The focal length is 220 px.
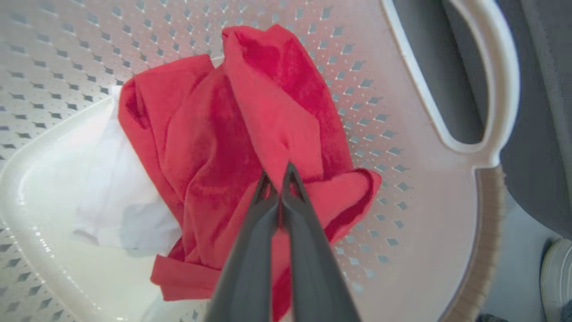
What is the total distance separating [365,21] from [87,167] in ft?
0.74

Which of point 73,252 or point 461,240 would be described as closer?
point 461,240

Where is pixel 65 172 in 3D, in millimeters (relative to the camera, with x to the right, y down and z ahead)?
(-178, 15, 168)

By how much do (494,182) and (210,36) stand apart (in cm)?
19.4

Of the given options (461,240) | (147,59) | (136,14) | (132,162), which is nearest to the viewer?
(461,240)

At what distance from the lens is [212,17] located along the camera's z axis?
5.81 inches

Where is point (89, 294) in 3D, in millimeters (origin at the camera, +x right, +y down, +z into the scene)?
(-165, 118, 172)

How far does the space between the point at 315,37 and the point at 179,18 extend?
0.09 m

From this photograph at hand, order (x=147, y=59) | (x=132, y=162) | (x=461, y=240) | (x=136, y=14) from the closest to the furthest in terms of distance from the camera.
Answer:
1. (x=461, y=240)
2. (x=136, y=14)
3. (x=147, y=59)
4. (x=132, y=162)

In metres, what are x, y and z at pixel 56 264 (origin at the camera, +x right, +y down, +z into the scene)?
(-0.187, 0.089, 0.165)

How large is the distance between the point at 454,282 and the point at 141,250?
0.22m

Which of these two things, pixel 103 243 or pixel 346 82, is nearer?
pixel 346 82

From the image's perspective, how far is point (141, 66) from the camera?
163 mm

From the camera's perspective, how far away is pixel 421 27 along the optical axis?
270 mm

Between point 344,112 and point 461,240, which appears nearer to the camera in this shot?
point 461,240

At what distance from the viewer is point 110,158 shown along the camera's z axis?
0.583 ft

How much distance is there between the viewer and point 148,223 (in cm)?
18.4

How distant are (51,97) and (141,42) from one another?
0.235 ft

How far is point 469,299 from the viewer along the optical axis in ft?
0.30

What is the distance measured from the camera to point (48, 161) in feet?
0.54

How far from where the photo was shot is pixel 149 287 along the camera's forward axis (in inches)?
7.22

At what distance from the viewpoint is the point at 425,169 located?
118 millimetres

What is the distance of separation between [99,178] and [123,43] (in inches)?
4.38
